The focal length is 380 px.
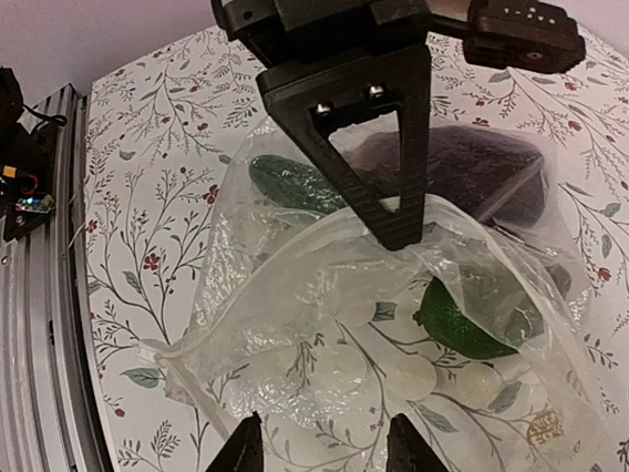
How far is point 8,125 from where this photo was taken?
300 mm

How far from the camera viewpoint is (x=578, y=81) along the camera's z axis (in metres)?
0.339

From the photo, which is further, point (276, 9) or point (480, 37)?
point (480, 37)

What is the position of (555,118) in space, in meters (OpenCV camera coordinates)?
(0.240, -0.118, 0.311)

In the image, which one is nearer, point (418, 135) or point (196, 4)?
point (418, 135)

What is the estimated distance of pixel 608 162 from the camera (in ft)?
0.898

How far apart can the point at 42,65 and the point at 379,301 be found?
24.39 inches

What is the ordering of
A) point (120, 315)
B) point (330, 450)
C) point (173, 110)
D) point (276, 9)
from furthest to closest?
point (173, 110) > point (120, 315) > point (330, 450) > point (276, 9)

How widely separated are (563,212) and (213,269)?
0.275 m

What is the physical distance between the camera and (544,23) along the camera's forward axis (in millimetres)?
118

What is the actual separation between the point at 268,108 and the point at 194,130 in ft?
0.850

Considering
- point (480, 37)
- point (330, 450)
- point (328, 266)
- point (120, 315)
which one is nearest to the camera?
point (480, 37)

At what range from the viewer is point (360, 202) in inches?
5.89

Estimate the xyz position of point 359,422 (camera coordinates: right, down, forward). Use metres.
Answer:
(0.026, 0.109, 0.201)

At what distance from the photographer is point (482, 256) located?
0.146 m

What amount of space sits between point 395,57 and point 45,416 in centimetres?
33.0

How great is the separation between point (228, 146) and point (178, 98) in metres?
0.129

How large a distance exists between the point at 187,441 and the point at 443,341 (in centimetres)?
16.8

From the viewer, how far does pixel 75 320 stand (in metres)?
0.267

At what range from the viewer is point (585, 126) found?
300 mm

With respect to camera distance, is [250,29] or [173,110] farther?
[173,110]

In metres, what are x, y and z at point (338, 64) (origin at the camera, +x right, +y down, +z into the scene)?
(0.009, -0.063, 0.130)

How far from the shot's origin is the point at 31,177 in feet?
1.127
